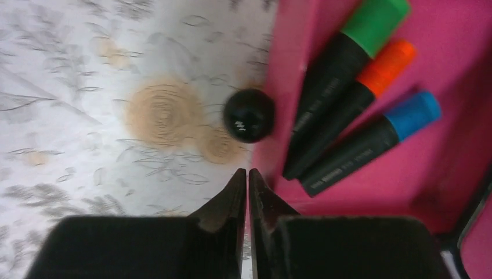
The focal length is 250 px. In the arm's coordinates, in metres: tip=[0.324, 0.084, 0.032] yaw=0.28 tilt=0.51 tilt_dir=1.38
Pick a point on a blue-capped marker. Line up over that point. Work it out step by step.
Blue-capped marker: pixel (417, 111)
Spot straight below the gripper: (236, 151)
Gap right in the image ≈ 0.120 m
Gap up in the image ≈ 0.026 m
Image right, in the arm's axes = (cos(yaw), sin(yaw)) = (cos(0.28), sin(0.28)) = (0.961, 0.276)
Image up, in the arm's axes = (-sin(yaw), cos(yaw)) = (-0.276, 0.961)
Move = gap right × image right + gap up × image up = 0.120 × (0.961, 0.276) + 0.026 × (-0.276, 0.961) = (0.108, 0.058) m
New position = tip + move = (0.324, 0.084) + (0.108, 0.058) = (0.432, 0.142) m
Distance to move = √(0.108² + 0.058²) = 0.123 m
Lined up already (within 0.02 m)? 0.123 ≥ 0.02, so no
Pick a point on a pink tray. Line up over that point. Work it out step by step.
Pink tray: pixel (419, 182)
Spot straight below the gripper: (236, 151)
Gap right in the image ≈ 0.159 m
Gap up in the image ≈ -0.046 m
Image right, in the arm's axes = (cos(yaw), sin(yaw)) = (cos(0.28), sin(0.28)) = (0.961, 0.276)
Image up, in the arm's axes = (-sin(yaw), cos(yaw)) = (-0.276, 0.961)
Move = gap right × image right + gap up × image up = 0.159 × (0.961, 0.276) + (-0.046) × (-0.276, 0.961) = (0.165, 0.000) m
New position = tip + move = (0.324, 0.084) + (0.165, 0.000) = (0.489, 0.084) m
Distance to move = √(0.165² + 0.000²) = 0.165 m
Lined up already (within 0.02 m)? 0.165 ≥ 0.02, so no
